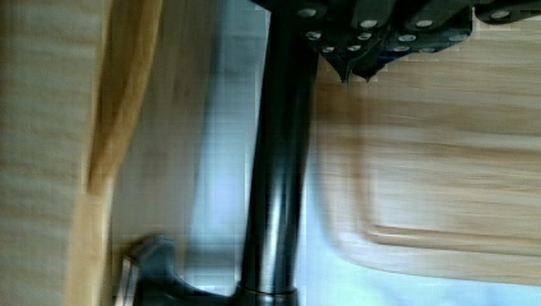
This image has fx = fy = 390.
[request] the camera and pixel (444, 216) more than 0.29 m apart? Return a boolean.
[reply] False
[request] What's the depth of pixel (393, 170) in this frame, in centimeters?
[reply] 21.5 cm
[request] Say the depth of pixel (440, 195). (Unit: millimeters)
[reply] 213 mm
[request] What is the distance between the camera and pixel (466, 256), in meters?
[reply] 0.211 m
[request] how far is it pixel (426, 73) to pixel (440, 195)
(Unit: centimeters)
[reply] 6.7 cm
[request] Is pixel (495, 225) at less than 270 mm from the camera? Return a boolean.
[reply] True
